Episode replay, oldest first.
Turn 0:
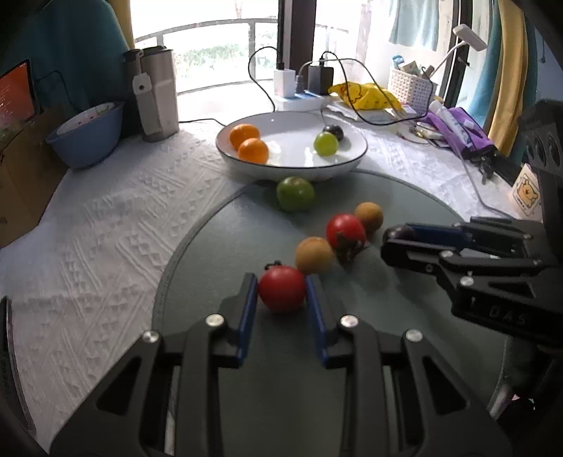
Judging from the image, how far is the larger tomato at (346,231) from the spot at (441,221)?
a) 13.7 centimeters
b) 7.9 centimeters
a

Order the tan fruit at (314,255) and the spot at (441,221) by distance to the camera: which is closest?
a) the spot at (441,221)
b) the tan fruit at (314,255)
b

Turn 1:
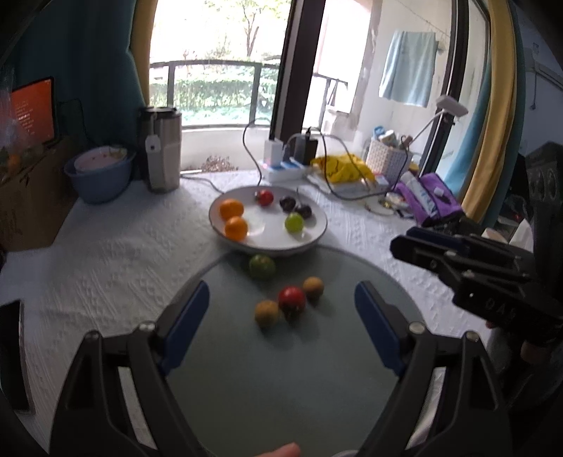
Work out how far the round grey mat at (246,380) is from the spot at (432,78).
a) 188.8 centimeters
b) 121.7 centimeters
a

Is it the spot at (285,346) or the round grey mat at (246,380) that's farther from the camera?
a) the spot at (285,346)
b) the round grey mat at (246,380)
a

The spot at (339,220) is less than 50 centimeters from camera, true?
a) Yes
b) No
a

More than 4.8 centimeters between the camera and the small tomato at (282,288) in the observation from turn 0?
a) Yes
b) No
a

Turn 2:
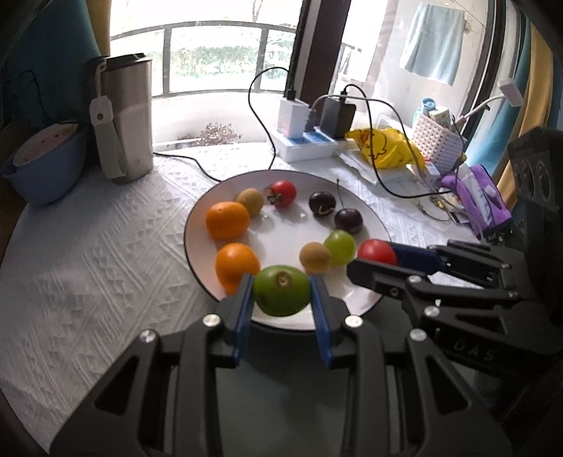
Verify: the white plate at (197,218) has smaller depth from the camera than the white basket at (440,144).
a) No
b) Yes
b

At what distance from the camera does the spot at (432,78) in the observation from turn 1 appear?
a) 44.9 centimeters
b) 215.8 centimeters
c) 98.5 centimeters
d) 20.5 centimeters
c

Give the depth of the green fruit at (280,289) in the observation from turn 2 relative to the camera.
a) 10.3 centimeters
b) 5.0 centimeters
a

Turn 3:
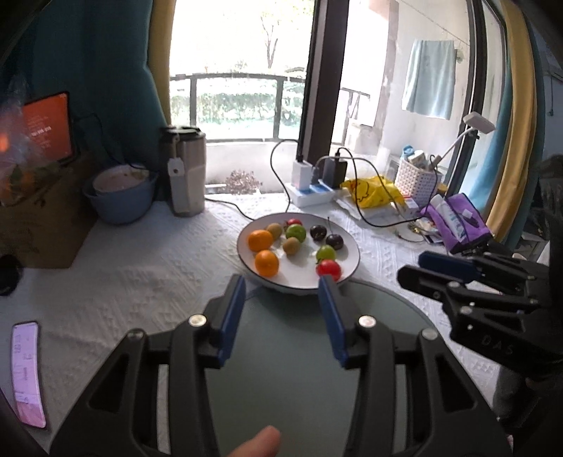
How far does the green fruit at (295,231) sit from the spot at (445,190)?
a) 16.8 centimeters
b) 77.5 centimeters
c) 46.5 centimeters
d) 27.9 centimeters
c

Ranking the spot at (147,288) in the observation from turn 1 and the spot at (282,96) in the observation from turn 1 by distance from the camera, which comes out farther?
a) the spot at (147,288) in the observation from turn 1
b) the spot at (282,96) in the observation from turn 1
b

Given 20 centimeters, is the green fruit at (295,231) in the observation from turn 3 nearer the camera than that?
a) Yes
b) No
b

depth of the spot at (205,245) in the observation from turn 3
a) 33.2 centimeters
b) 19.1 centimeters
a

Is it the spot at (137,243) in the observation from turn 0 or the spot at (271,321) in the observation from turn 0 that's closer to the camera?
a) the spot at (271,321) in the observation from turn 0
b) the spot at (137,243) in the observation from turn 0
a

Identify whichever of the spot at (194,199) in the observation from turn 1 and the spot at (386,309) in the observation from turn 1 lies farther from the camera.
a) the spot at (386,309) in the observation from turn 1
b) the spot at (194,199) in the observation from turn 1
b

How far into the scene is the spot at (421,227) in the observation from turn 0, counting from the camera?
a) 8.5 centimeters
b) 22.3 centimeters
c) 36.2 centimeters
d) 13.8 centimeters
d

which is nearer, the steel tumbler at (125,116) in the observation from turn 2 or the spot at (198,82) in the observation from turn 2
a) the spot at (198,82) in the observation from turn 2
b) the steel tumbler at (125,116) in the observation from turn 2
b

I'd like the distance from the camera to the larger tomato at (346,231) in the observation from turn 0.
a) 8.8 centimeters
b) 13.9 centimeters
b

